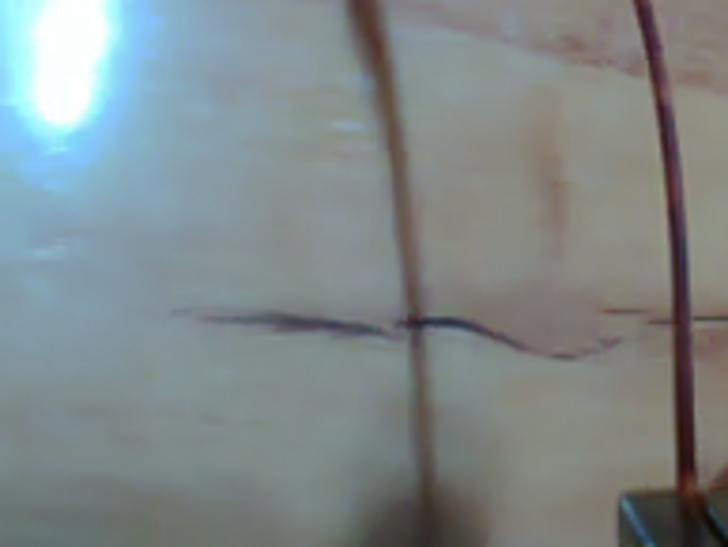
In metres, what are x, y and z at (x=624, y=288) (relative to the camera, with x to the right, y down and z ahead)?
(0.049, 0.003, 0.320)

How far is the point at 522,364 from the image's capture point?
315mm

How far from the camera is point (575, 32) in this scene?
319 millimetres

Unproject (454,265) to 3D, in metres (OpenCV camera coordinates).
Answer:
(0.017, -0.001, 0.312)

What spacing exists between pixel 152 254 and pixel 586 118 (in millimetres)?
85

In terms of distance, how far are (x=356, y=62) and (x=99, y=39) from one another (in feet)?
0.152

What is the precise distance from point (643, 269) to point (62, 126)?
0.111 meters

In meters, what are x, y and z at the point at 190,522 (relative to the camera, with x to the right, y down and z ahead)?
(-0.030, 0.043, 0.300)

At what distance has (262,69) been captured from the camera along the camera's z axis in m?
0.304

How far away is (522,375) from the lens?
31.5 centimetres

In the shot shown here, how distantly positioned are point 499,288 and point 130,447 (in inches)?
2.86

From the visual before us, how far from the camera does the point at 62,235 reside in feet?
0.967

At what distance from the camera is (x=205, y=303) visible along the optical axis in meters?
0.301

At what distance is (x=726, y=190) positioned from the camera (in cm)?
32.6

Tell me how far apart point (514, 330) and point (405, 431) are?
0.028 m

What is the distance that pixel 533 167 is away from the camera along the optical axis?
31.6 centimetres

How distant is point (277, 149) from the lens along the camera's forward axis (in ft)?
0.998
